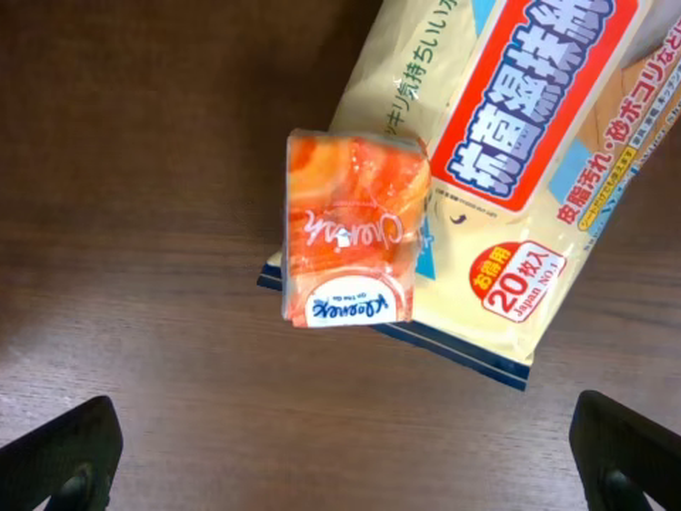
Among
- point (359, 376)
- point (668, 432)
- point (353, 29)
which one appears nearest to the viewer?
point (668, 432)

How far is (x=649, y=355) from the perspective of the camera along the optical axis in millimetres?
229

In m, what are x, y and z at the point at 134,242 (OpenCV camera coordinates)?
(-0.103, -0.007, 0.231)

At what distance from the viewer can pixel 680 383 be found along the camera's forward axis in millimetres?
232

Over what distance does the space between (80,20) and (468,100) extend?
0.174 meters

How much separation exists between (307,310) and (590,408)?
0.368ft

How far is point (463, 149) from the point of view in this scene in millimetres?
183

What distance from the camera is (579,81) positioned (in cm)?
16.8

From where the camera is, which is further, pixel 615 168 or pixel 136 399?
pixel 136 399

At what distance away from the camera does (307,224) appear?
16.9 centimetres

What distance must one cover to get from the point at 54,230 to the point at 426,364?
0.200 metres

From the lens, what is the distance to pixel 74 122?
0.217m

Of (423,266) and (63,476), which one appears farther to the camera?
(423,266)

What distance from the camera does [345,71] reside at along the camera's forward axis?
204mm

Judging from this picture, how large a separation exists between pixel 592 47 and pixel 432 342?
0.450ft

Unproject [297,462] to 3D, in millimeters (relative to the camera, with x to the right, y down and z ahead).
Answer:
(-24, 116, 258)

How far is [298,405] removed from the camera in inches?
9.79

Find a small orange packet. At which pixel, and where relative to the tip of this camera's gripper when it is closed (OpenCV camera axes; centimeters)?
[355,226], offset (0.5, -4.5, 7.5)
